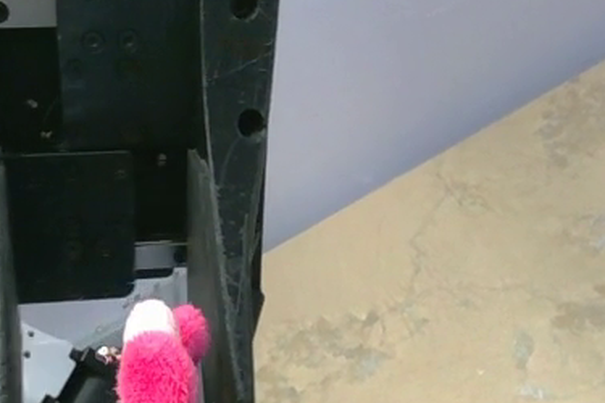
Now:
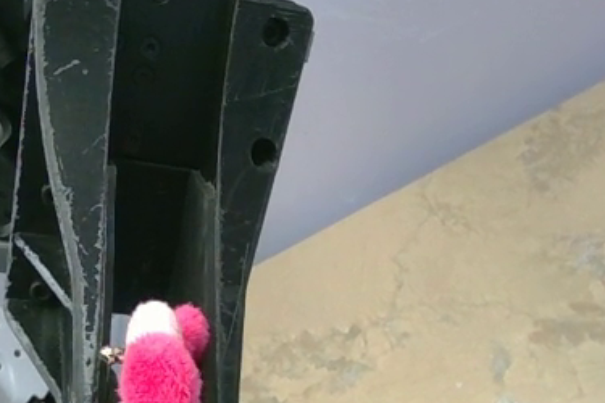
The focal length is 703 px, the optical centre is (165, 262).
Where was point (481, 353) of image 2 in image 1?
[503, 339]
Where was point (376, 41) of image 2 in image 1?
[386, 17]
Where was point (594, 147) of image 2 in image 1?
out of view
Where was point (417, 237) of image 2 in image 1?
[433, 219]
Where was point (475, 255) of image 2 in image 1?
[493, 236]
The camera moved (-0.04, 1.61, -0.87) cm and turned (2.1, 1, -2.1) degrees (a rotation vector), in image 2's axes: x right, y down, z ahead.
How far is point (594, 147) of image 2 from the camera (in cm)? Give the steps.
In image 1: out of view, so can't triangulate
Estimated depth ≈ 63.5 cm
